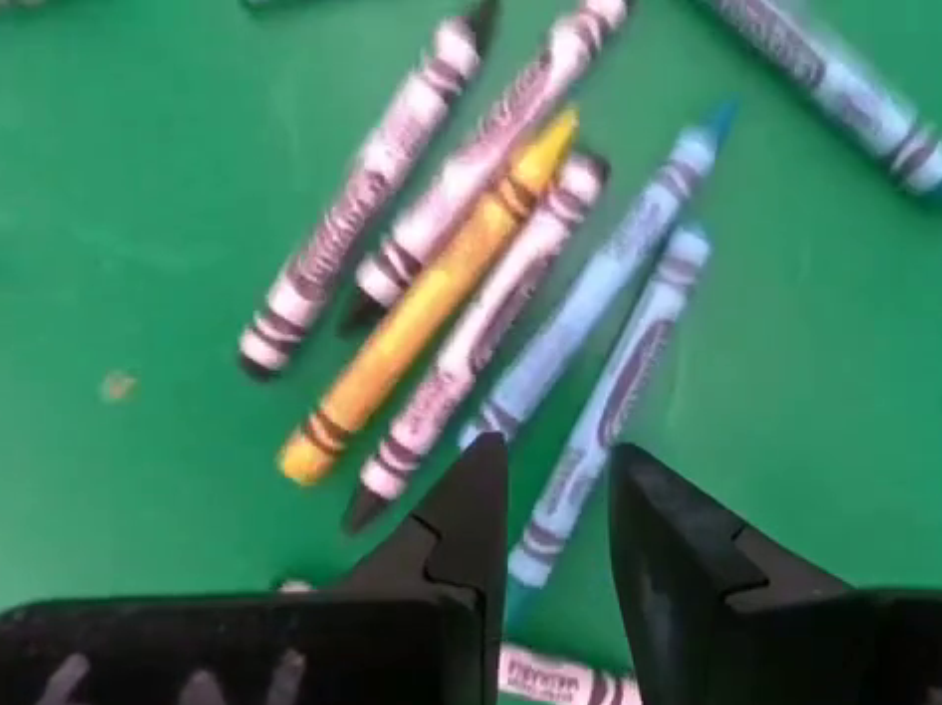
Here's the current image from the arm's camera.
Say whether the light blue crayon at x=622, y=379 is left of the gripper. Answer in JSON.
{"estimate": false}

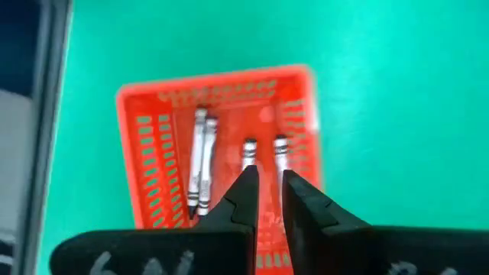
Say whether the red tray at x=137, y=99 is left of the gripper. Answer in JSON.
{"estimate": true}

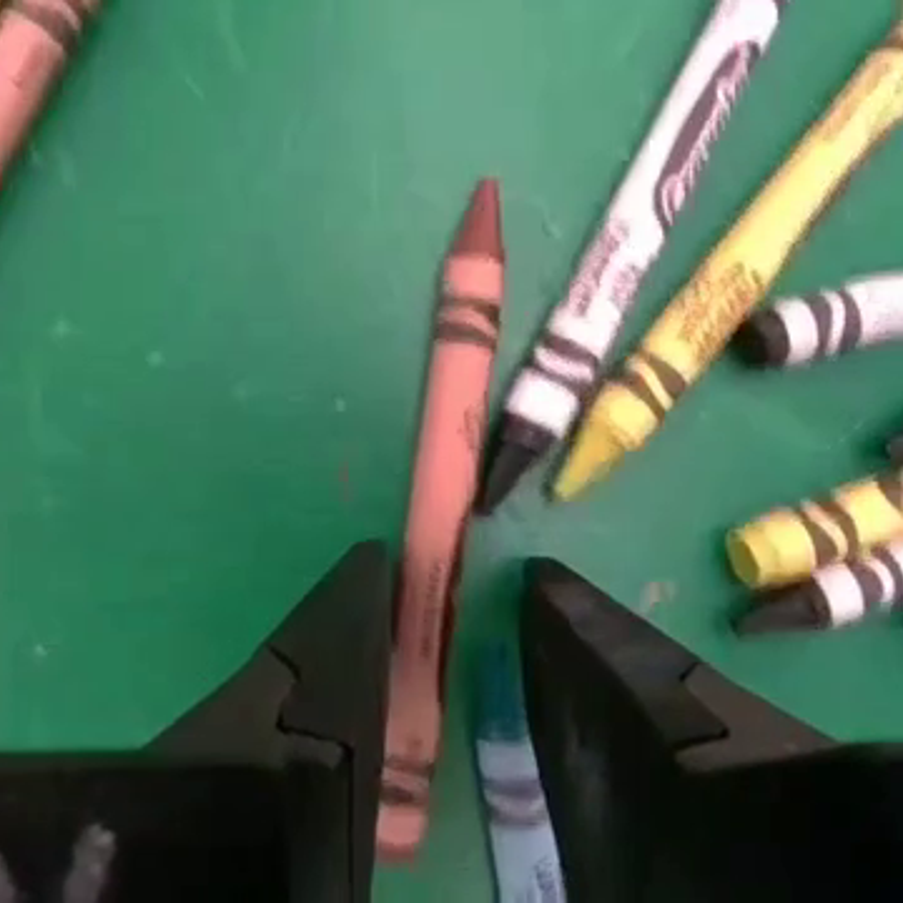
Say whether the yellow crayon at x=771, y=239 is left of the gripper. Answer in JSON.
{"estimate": false}

